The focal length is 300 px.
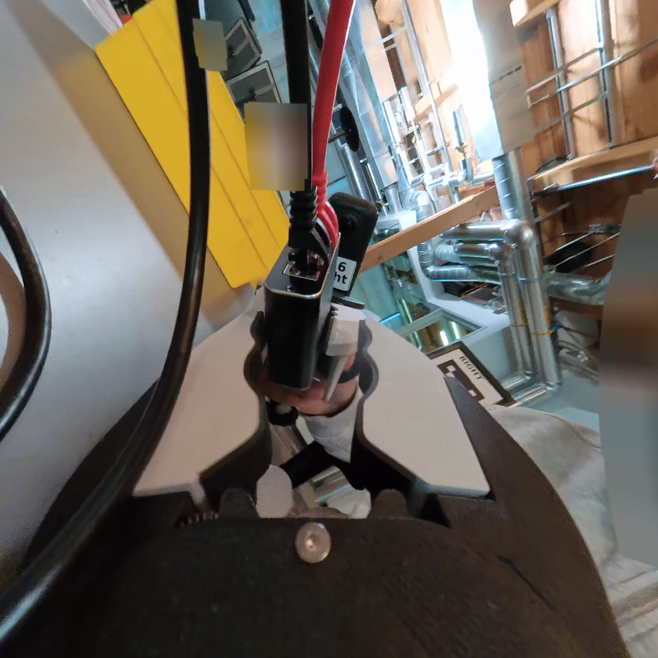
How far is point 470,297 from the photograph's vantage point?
4.123 metres

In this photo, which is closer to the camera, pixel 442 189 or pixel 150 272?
pixel 150 272

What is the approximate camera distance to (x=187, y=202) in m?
0.344

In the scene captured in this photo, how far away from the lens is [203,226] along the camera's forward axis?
0.087 metres

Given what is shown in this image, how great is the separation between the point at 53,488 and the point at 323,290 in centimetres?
9.8

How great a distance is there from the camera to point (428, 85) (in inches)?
136.68

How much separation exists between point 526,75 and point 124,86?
11.983ft

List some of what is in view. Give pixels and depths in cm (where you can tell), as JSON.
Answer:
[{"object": "black switch", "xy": [293, 329], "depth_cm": 11.4}, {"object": "black cord", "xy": [302, 216]}, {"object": "red cord", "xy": [327, 108]}]

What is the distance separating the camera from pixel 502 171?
2.535m

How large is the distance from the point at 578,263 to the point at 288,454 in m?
3.461

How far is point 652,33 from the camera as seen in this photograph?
2030mm

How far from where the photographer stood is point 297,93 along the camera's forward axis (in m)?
0.081

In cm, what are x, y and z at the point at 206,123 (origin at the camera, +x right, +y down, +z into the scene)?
(-3.3, -5.4, 8.0)

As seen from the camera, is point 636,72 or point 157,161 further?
point 636,72

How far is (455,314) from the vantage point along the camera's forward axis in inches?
156.92

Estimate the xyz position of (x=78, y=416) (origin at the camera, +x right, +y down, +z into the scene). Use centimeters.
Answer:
(-8.2, 2.9, 9.4)

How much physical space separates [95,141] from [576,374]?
3.874m

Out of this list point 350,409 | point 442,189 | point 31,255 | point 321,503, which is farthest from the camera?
point 442,189
